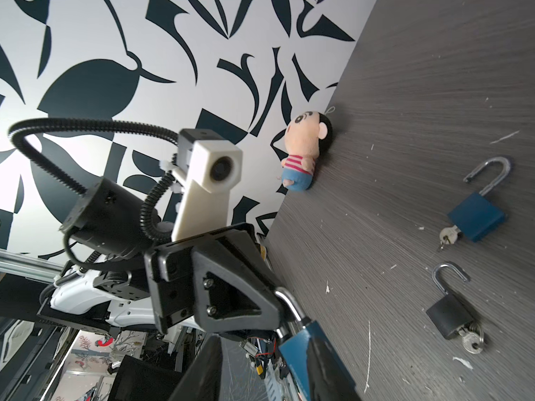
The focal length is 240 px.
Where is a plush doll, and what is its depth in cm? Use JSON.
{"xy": [310, 130], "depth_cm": 51.1}
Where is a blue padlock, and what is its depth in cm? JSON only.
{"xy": [475, 216], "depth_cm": 23.6}
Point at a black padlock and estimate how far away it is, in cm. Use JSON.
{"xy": [449, 315], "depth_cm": 23.1}
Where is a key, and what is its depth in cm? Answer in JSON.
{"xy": [449, 233], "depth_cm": 25.9}
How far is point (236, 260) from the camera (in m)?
0.171
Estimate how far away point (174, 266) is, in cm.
17.3
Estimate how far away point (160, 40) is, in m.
0.551
